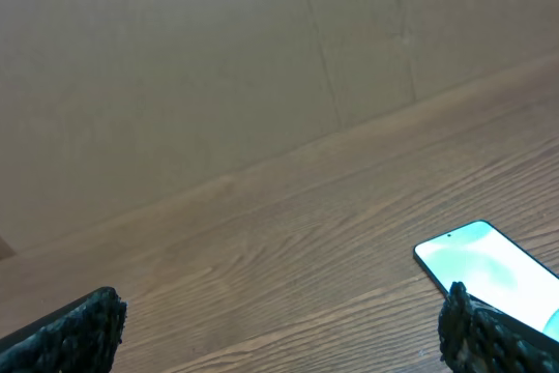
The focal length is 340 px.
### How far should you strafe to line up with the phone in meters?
0.159 m to the right

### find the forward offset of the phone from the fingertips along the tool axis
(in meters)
0.163 m

